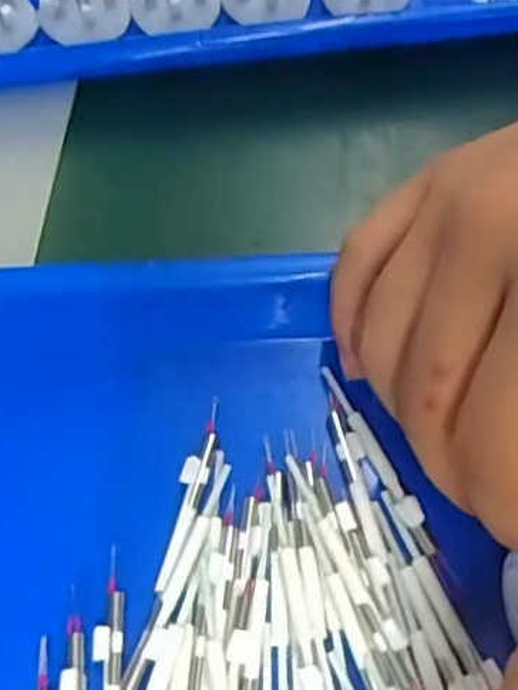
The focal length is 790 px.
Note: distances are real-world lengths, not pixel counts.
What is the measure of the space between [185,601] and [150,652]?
15mm

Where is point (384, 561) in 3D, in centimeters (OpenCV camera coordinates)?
(3.7, 6.1, 23.3)

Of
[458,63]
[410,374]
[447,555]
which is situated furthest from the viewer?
[458,63]

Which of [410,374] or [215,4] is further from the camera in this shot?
[215,4]

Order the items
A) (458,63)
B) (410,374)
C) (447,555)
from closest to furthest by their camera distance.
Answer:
(410,374), (447,555), (458,63)

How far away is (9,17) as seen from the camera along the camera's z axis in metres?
0.323

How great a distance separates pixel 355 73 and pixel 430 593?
216 mm

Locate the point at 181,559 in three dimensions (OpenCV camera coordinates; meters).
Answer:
(-0.021, 0.060, 0.235)

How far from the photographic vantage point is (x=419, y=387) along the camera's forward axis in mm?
205

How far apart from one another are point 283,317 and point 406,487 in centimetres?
6.5

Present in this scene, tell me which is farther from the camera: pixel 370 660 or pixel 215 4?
pixel 215 4

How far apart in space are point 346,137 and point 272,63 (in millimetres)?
48

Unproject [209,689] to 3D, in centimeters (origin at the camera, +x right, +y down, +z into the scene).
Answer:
(-1.2, 8.7, 21.6)

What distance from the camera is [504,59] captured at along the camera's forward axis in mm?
332

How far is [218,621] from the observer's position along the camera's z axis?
0.226 meters

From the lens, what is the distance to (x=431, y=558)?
234 millimetres

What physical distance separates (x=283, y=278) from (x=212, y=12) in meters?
0.148

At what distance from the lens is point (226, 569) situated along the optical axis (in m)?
0.233

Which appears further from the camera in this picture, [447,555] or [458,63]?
[458,63]

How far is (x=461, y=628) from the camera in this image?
0.225m

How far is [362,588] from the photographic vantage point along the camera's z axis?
226 mm

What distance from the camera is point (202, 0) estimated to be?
330mm

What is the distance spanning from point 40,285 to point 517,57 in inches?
8.82
